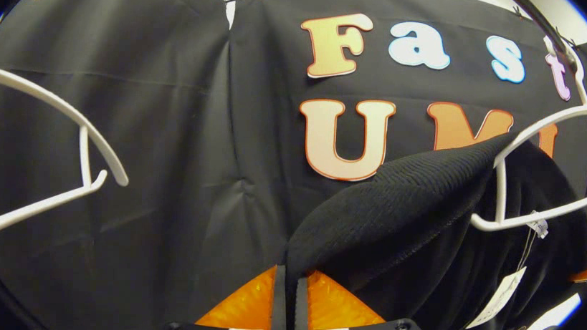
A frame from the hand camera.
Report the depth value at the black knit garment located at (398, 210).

Close to 117mm.

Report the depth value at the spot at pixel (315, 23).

Close to 760mm.

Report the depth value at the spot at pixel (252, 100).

Close to 850mm.

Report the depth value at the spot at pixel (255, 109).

Close to 851mm.

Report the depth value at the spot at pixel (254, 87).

Close to 843mm.

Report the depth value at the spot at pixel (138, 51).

Close to 438mm.

